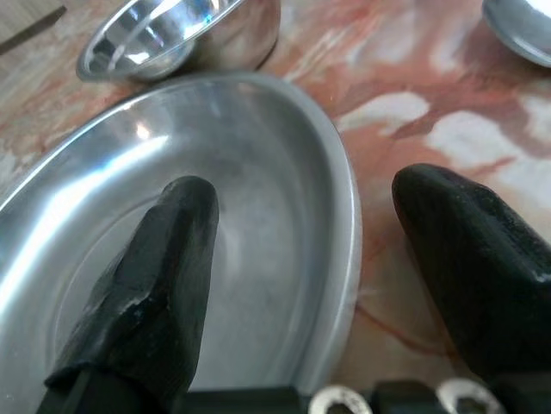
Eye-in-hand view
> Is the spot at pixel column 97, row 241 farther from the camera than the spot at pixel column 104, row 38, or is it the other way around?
spot at pixel column 104, row 38
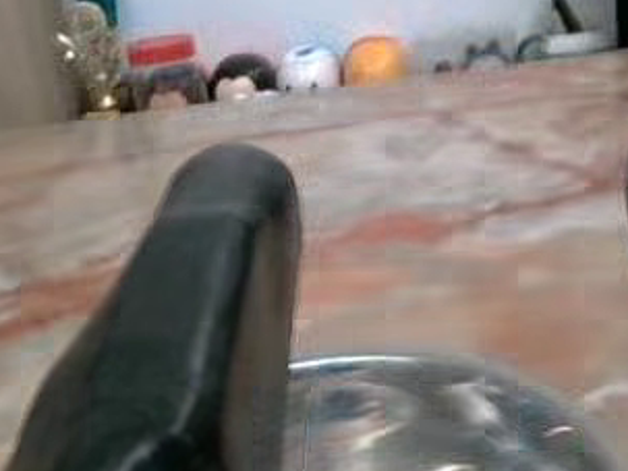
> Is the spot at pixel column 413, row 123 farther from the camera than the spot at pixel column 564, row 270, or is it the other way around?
spot at pixel column 413, row 123
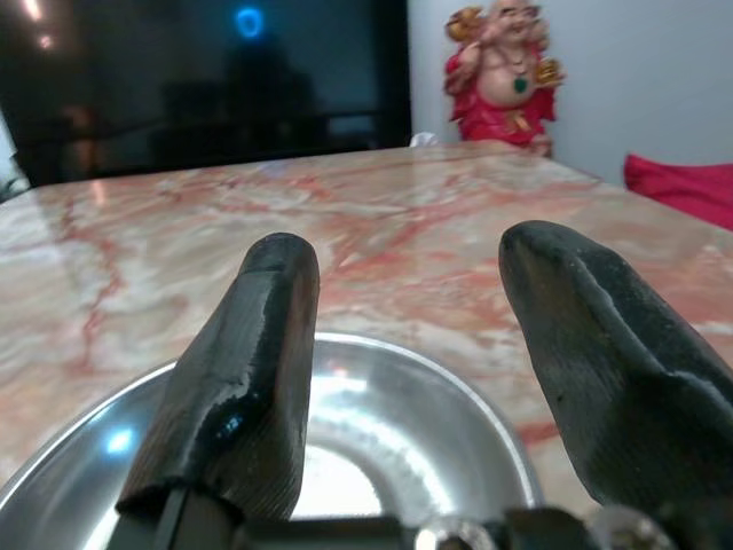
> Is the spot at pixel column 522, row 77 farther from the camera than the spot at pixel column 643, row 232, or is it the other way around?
spot at pixel column 522, row 77
